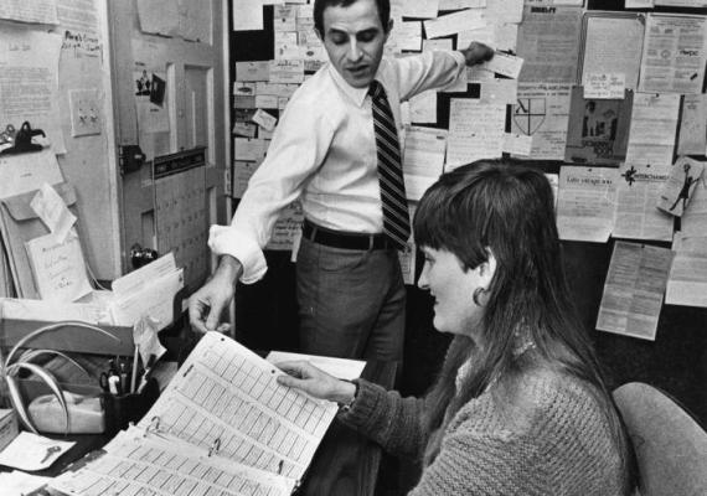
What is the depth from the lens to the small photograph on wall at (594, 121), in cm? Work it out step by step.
Opposite edges: (581, 85), (572, 164)
Real span across the line of sight ≈ 27.4 cm
Span in pixels = √((581 - 572)² + (164 - 85)²) = 80 px
Focal length ≈ 670 px
Distance from the camera = focal length × real span / span in pixels = 670 × 27.4 / 80 = 229.5 cm
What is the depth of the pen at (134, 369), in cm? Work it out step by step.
Opposite edges: (136, 345), (133, 393)
Real span across the line of sight ≈ 8.4 cm
Span in pixels = √((136 - 133)² + (393 - 345)²) = 48 px
Distance from the camera = focal length × real span / span in pixels = 670 × 8.4 / 48 = 117.2 cm
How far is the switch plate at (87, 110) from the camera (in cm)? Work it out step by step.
Opposite edges: (85, 89), (85, 136)
Real span across the line of sight ≈ 11.1 cm
Span in pixels = 136 - 89 = 47 px
Distance from the camera = focal length × real span / span in pixels = 670 × 11.1 / 47 = 158.2 cm
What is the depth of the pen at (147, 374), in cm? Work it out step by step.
Opposite edges: (151, 359), (139, 393)
Real span across the line of sight ≈ 6.7 cm
Span in pixels = √((151 - 139)² + (393 - 359)²) = 36 px
Distance from the camera = focal length × real span / span in pixels = 670 × 6.7 / 36 = 124.7 cm
